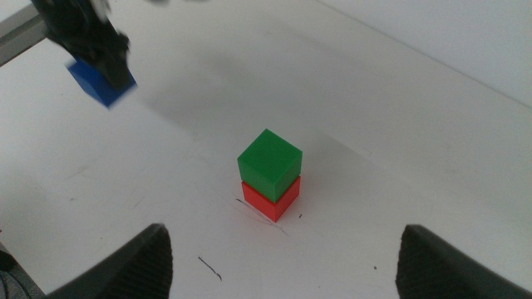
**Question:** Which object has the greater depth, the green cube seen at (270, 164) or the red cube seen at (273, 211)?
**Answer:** The red cube.

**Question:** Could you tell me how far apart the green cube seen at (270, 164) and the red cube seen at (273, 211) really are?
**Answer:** Approx. 0.083 meters.

